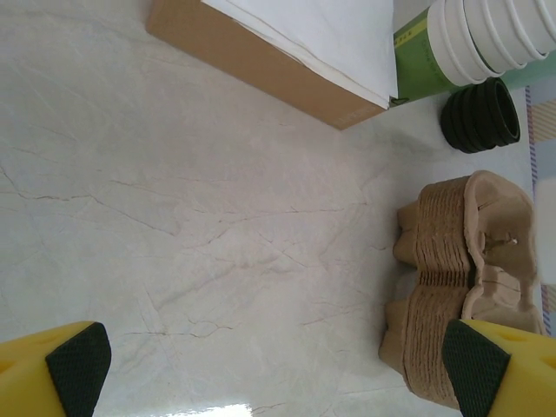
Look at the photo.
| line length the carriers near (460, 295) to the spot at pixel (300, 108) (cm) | 21.7 |
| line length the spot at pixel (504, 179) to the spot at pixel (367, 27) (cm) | 19.7 |
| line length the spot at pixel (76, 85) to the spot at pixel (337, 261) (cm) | 25.5 |
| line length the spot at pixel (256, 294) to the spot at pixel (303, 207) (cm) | 9.0 |
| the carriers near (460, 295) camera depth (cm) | 28.6 |
